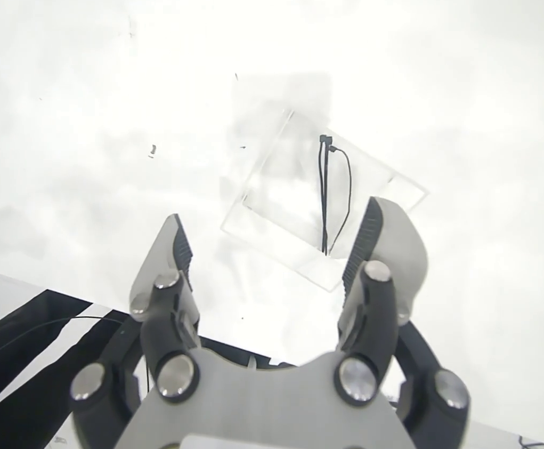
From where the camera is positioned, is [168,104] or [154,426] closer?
[154,426]

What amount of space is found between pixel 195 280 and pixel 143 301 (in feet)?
0.579

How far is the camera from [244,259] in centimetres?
22.6

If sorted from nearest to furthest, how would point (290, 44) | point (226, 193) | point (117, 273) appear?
point (290, 44) → point (226, 193) → point (117, 273)

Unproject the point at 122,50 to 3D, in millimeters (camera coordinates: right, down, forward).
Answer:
(-105, -122, 157)

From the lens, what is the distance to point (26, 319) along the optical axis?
0.710m

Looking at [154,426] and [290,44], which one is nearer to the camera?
[154,426]

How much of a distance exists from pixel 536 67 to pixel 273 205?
176 millimetres

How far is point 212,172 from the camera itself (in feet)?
0.623

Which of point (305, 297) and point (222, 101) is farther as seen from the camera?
point (305, 297)

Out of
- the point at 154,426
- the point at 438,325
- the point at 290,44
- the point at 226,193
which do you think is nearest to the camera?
the point at 154,426

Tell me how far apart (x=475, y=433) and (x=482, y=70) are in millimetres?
1841

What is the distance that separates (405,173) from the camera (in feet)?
0.544

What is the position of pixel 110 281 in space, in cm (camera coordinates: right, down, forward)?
(-18.5, 6.5, 27.3)

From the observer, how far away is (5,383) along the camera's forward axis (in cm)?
60.9

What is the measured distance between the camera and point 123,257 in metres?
0.252

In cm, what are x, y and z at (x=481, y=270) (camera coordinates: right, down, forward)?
(16.4, 3.5, 19.1)

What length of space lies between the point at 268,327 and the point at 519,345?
0.739 feet

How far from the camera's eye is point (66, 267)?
0.895 ft

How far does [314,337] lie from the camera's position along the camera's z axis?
0.851ft

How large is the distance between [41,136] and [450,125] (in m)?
0.319

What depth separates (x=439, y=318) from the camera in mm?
220

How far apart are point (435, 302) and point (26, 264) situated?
43.8cm
